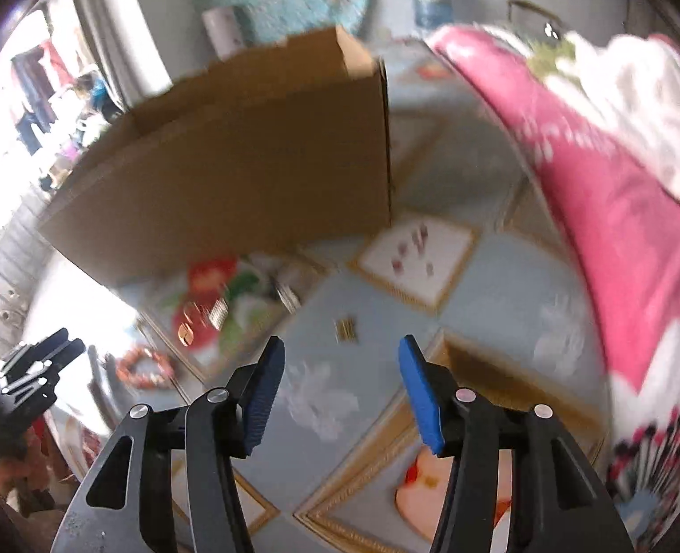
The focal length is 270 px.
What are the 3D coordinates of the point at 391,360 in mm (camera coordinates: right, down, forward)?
(27, 45, 138)

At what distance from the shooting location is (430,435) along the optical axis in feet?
0.219

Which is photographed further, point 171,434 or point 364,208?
point 364,208

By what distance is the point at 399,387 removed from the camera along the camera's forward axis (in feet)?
0.425

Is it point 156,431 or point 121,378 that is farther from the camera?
point 121,378

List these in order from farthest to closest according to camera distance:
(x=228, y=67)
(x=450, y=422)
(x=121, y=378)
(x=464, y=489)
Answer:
(x=228, y=67)
(x=121, y=378)
(x=450, y=422)
(x=464, y=489)

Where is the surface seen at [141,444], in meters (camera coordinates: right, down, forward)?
(-0.053, 0.044, 0.047)

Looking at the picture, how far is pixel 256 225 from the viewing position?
0.178 meters

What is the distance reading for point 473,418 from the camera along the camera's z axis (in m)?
0.060

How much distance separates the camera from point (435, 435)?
6.3 cm

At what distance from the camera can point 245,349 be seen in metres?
0.156

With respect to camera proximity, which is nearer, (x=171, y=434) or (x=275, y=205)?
(x=171, y=434)

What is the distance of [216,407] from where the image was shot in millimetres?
66

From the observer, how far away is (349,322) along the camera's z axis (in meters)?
0.153

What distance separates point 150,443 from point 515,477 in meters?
0.101

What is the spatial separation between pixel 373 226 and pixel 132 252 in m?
0.209

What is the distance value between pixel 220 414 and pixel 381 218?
0.151 meters

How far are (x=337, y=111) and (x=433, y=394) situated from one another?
0.430 ft

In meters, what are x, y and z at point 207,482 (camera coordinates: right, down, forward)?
(-0.030, 0.045, 0.042)

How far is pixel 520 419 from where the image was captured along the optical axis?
6.1cm

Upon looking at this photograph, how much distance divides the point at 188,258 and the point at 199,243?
0.023 meters

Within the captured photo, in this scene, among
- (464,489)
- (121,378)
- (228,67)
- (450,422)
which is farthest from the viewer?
(228,67)

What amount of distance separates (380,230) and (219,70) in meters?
0.316
